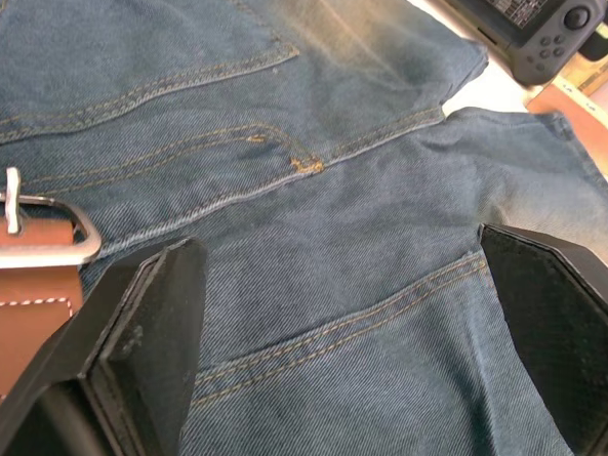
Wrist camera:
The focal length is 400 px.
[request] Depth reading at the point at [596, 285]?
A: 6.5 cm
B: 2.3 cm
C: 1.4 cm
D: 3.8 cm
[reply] A
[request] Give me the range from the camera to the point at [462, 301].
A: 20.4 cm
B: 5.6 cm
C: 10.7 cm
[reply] A
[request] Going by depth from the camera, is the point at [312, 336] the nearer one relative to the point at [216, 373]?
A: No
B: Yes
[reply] A
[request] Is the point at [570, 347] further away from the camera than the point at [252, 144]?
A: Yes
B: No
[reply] B
